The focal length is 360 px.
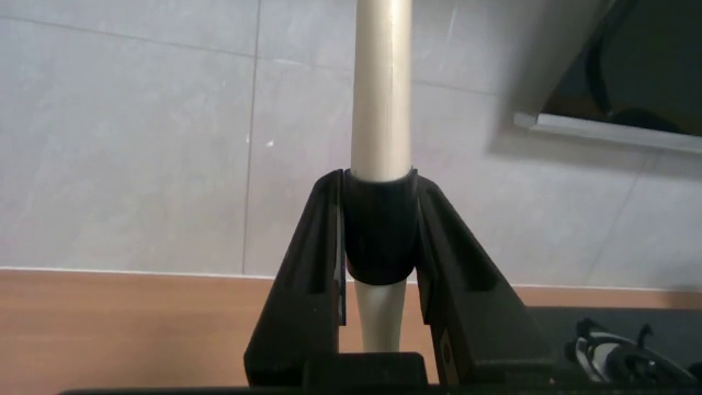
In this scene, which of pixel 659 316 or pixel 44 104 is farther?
pixel 659 316

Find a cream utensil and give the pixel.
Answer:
(382, 89)

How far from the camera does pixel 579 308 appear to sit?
0.727 meters

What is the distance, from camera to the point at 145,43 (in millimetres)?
471

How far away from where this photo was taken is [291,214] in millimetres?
610

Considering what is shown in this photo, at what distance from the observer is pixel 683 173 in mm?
692

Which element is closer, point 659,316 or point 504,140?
point 504,140

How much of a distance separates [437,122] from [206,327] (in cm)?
46.6

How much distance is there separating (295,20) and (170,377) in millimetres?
484

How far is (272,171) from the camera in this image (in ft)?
1.878

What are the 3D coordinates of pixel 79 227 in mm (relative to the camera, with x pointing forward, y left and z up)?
(566, 433, -41)

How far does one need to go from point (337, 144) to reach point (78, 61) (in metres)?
0.368

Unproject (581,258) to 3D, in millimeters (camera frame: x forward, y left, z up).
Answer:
(762, -501, -121)

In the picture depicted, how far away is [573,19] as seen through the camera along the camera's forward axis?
53.5cm

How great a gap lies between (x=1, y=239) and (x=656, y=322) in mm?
1233

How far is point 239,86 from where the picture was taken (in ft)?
1.676

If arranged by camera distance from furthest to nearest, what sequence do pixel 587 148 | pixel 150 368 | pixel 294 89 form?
pixel 587 148
pixel 294 89
pixel 150 368

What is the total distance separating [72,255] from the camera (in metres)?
0.584
